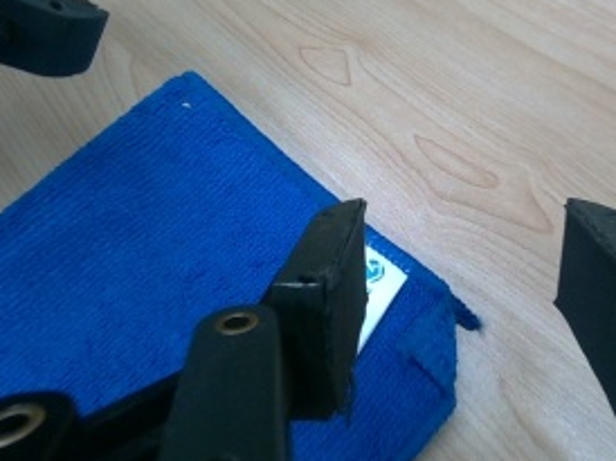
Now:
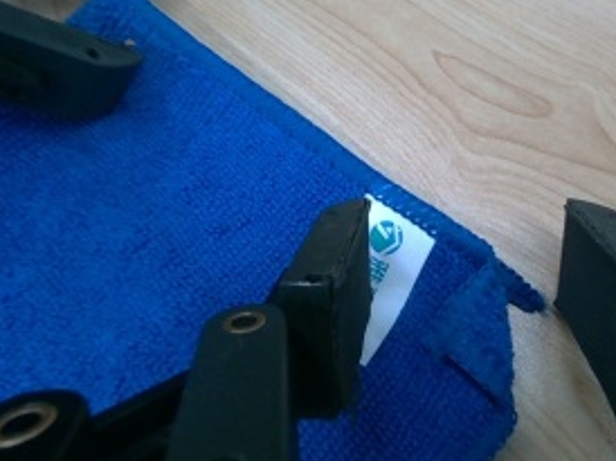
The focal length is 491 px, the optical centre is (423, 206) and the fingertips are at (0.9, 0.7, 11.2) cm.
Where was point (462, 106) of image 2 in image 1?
[432, 178]
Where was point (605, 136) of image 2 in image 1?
[536, 203]
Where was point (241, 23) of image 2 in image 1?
[274, 107]
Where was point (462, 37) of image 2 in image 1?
[436, 125]
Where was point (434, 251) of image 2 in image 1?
[405, 285]
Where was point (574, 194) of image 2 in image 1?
[510, 247]
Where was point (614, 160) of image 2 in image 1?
[541, 222]
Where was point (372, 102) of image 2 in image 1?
[367, 172]
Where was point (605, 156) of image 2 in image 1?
[534, 218]
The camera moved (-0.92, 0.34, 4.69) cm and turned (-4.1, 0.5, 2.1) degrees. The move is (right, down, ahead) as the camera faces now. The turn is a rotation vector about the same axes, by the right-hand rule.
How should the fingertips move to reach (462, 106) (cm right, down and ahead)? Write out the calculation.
Match in image 1: (432, 178)
Lens distortion: small
Without the rotation = (432, 178) rotated by (4.1, -0.5, -2.1) degrees = (426, 142)
Shift in x = 426 - 462 = -36 px
Pixels from centre = 426 - 423 = 3 px
Depth = (focal length · move right - pixels from centre · move ahead) / shift = (491 · (-0.92) - 3 · 4.69) / (-36) = (-451.72 - 14.07) / (-36) = -465.79 / (-36) = 12.9 cm
Right of the camera = (x - centre x) · depth / focal length = (462 - 423) · 12.9 / 491 = 1.0 cm
Down from the camera = (y - centre y) · depth / focal length = (106 - 206) · 12.9 / 491 = -2.6 cm
From the fingertips = (right, down, depth) - fingertips = (1.0, -2.6, 12.9) - (0.9, 0.7, 11.2) = (0.1, -3.3, 1.7) cm
Between the fingers? no
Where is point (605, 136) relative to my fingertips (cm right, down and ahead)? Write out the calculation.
Match in image 1: (536, 203)
Lens distortion: small
Without the rotation = (536, 203) rotated by (4.1, -0.5, -2.1) degrees = (531, 164)
Shift in x = 531 - 605 = -74 px
Pixels from centre = 531 - 423 = 108 px
Depth = (focal length · move right - pixels from centre · move ahead) / shift = (491 · (-0.92) - 108 · 4.69) / (-74) = (-451.72 - 506.52) / (-74) = -958.24 / (-74) = 12.9 cm
Right of the camera = (x - centre x) · depth / focal length = (605 - 423) · 12.9 / 491 = 4.8 cm
Down from the camera = (y - centre y) · depth / focal length = (136 - 206) · 12.9 / 491 = -1.8 cm
From the fingertips = (right, down, depth) - fingertips = (4.8, -1.8, 12.9) - (0.9, 0.7, 11.2) = (3.9, -2.5, 1.7) cm
Between the fingers? no
